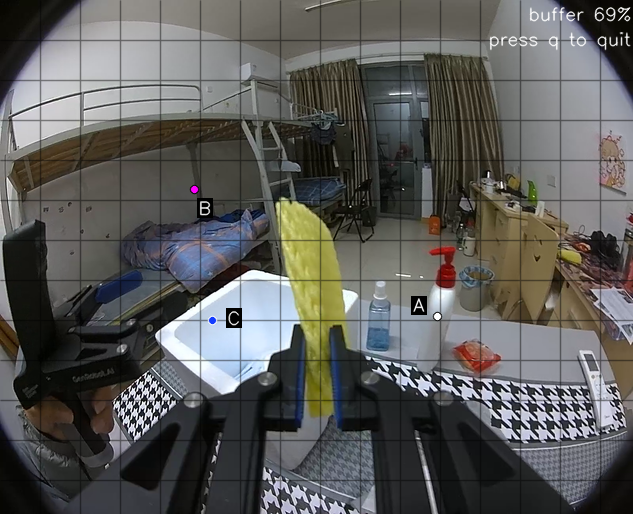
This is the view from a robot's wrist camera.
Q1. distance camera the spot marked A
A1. The depth of the spot marked A is 29.3cm.

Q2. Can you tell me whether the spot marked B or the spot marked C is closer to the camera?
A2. Between the spot marked B and the spot marked C, the one closer to the camera is the spot marked C.

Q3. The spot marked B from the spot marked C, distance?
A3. A string stretched from the spot marked B to the spot marked C would measure 257.6cm.

